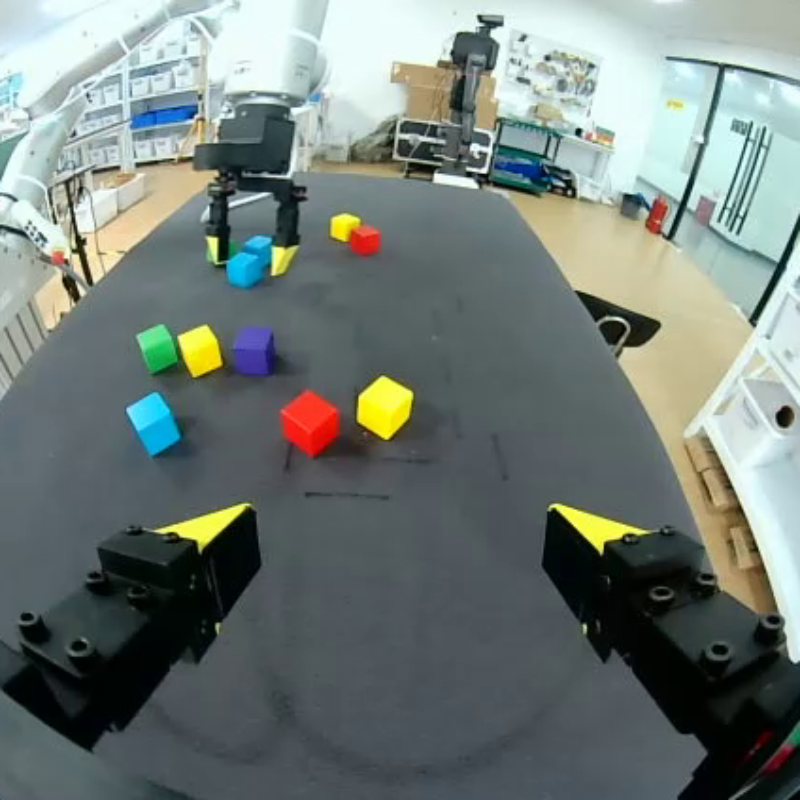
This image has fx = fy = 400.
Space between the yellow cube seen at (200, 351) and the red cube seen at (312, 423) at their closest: 10.0 centimetres
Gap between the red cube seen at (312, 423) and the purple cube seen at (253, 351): 6.4 centimetres
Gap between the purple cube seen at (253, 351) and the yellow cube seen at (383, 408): 8.8 centimetres
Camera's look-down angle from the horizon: 46 degrees
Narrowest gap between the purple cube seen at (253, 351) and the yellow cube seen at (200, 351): 1.5 centimetres
